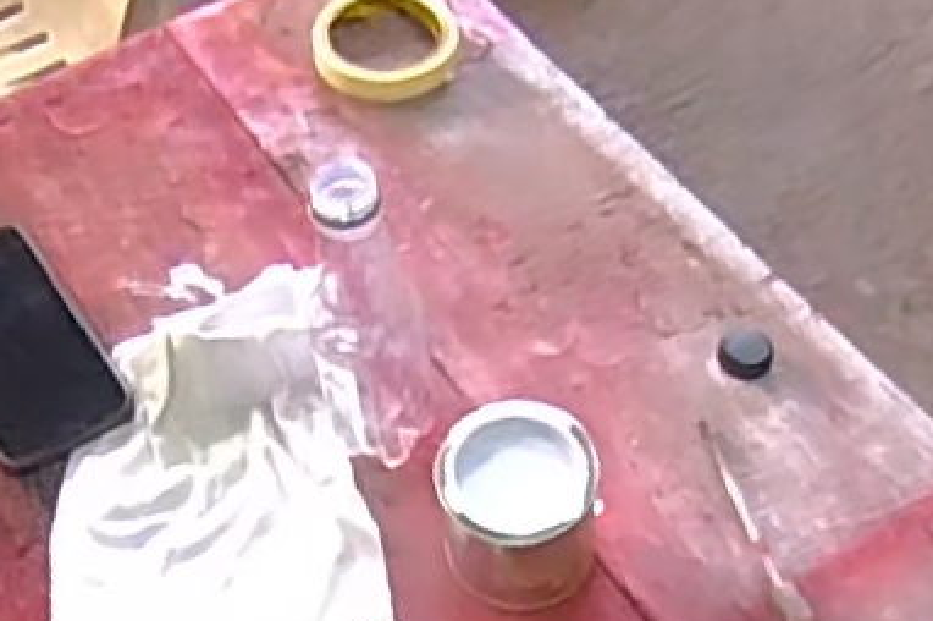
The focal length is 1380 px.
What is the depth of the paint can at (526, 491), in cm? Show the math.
Edge pixels: (516, 398), (516, 610)
Real span ≈ 10.1 cm
Span in the image = 610 − 398 = 212 px
Depth = focal length × real span / span in the image = 1380 × 10.1 / 212 = 65.7 cm
